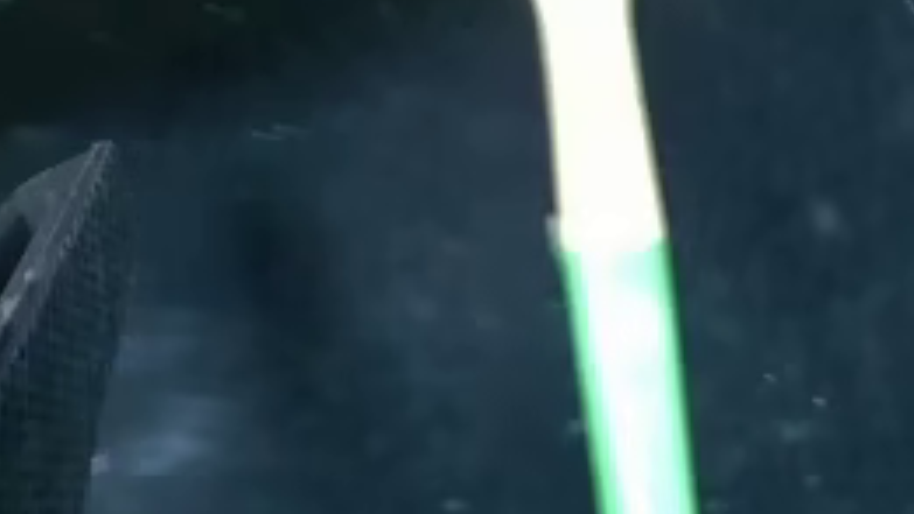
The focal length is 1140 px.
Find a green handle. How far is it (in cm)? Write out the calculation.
Location: (611, 277)
Edges: (594, 463), (687, 449)
Span in the image = √((687 - 594)² + (463 - 449)²) = 94 px
True span ≈ 1.5 cm
Distance from the camera = focal length × true span / span in the image = 1140 × 1.5 / 94 = 18.2 cm
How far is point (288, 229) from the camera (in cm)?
16.7
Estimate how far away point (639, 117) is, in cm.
16.4
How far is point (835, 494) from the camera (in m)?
0.193
